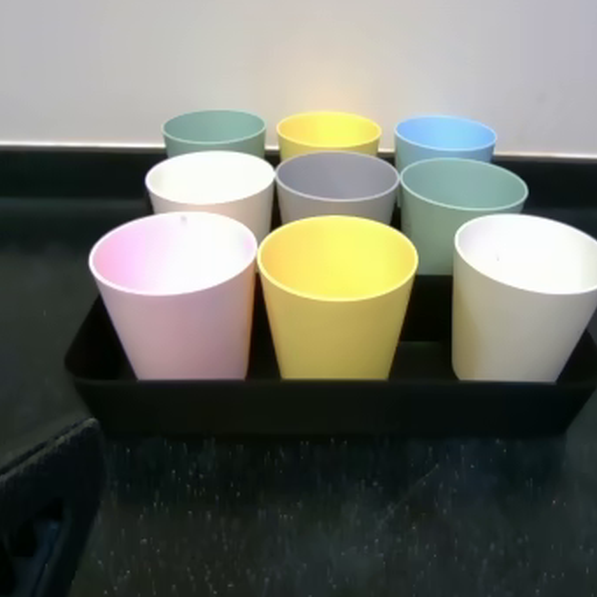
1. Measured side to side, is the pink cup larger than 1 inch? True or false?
true
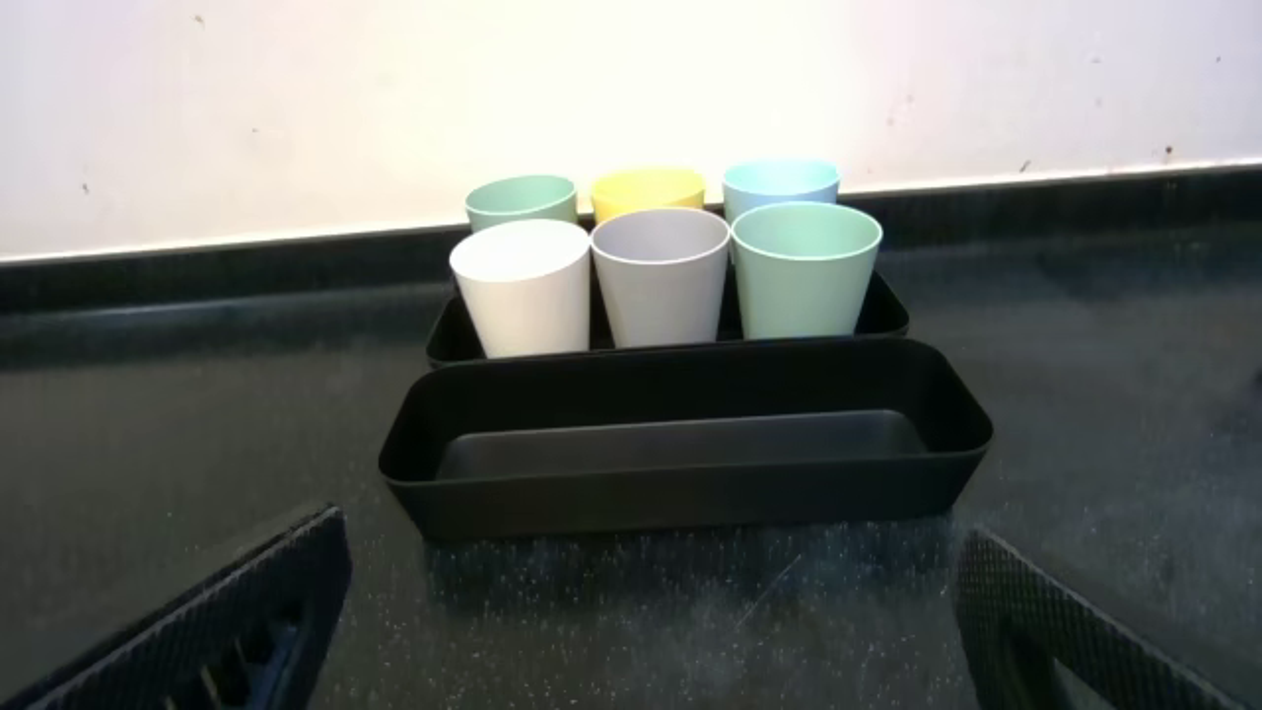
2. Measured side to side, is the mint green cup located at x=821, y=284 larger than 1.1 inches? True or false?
true
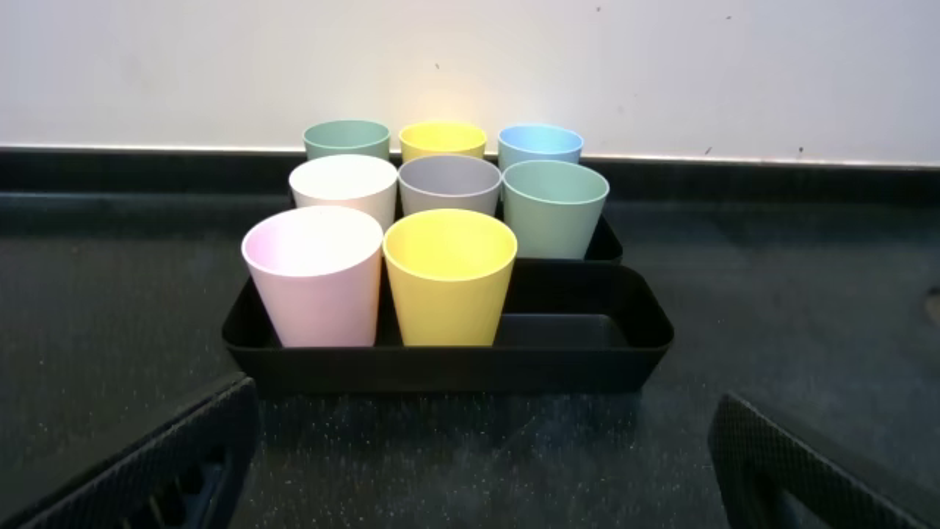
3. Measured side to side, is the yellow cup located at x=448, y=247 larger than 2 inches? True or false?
true
